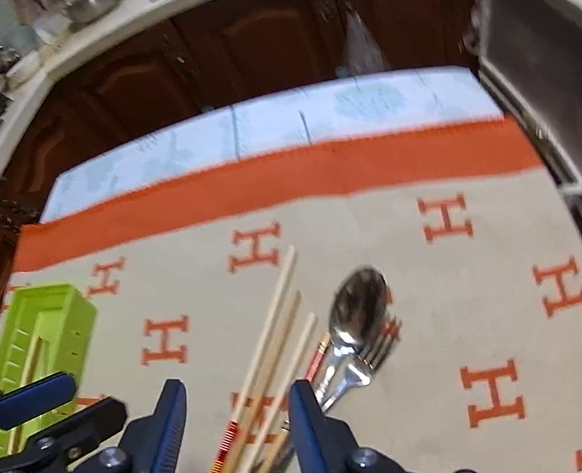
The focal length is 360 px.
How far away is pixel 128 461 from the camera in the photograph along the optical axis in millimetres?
61

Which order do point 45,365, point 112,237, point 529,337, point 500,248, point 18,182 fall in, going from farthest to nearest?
point 18,182, point 112,237, point 45,365, point 500,248, point 529,337

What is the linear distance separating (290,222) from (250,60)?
2.108ft

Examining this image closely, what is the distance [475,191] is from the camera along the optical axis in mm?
300

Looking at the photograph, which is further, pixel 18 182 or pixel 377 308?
pixel 18 182

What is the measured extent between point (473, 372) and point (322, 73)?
0.815 m

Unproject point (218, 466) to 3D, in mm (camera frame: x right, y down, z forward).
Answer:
(-49, 166, 216)

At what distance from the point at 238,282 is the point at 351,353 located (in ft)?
0.381

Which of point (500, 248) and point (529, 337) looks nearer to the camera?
point (529, 337)

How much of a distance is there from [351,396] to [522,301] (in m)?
0.156

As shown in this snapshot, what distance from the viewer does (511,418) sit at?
0.628 ft

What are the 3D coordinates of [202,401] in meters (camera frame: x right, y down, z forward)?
(-0.067, 0.128, 0.250)

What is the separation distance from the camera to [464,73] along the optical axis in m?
0.411

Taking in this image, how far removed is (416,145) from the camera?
345 mm

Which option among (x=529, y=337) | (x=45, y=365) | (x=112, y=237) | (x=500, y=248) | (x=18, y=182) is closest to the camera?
(x=529, y=337)

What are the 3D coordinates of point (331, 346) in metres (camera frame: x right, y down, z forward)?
(0.032, 0.080, 0.254)

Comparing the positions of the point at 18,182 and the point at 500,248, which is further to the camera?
the point at 18,182

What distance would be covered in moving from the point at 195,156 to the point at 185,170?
0.082 ft

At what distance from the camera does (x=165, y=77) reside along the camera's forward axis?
786 mm

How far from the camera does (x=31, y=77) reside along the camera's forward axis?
734 millimetres

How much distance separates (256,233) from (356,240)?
0.092 metres

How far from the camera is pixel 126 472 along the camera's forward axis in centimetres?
5.9

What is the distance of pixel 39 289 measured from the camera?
312 millimetres
